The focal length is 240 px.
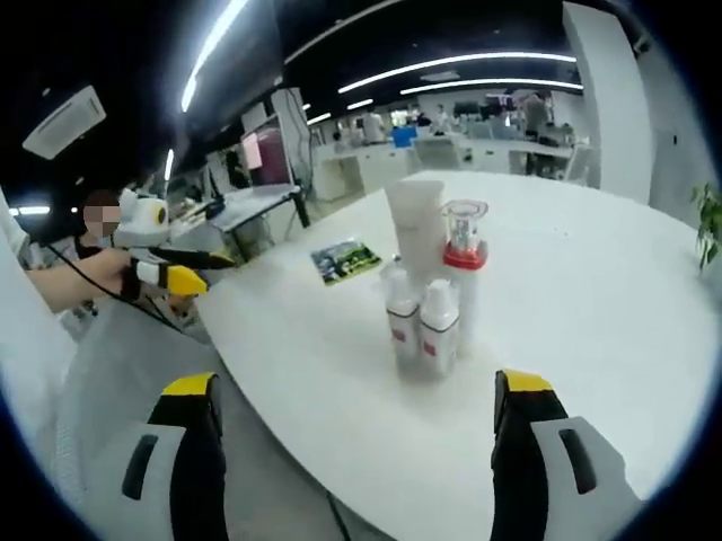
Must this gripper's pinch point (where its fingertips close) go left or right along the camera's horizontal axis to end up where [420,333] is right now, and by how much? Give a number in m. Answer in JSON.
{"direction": "right", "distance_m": 0.050}

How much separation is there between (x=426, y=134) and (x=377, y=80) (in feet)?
9.107

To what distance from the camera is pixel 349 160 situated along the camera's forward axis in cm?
318.8

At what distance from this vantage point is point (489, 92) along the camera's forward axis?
3.153 m

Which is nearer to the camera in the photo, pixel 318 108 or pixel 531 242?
pixel 531 242

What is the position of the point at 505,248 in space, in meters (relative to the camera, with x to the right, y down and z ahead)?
(0.289, -0.045, 0.399)

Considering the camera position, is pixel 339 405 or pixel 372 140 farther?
pixel 372 140

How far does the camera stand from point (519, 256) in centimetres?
36.6

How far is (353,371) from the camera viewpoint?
266 millimetres

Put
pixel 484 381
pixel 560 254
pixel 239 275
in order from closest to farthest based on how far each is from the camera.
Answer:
pixel 484 381 → pixel 560 254 → pixel 239 275

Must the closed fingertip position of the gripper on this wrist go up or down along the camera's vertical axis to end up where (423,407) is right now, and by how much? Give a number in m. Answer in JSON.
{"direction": "down", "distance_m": 0.081}

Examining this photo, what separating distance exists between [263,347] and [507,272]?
1.339ft

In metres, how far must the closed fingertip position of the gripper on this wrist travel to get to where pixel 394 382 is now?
0.134

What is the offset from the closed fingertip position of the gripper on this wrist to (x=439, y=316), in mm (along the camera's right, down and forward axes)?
(55, -19, 55)

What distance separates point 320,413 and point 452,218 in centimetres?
23.4

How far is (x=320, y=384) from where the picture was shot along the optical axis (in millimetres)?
258

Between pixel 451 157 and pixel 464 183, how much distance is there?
1.128 m

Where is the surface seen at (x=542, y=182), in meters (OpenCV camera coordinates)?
(0.760, -0.369, 0.715)

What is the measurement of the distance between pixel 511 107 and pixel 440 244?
4992 millimetres

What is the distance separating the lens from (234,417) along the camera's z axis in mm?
230

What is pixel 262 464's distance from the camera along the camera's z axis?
0.572 ft

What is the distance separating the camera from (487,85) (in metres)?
3.069

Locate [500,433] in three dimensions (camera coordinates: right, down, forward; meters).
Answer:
(0.053, 0.060, 0.062)

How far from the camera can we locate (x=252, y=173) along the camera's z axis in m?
0.819

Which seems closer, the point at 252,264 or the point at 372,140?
the point at 252,264

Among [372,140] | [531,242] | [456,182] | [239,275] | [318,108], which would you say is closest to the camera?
[531,242]

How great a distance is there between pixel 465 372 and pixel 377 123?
435.7 cm
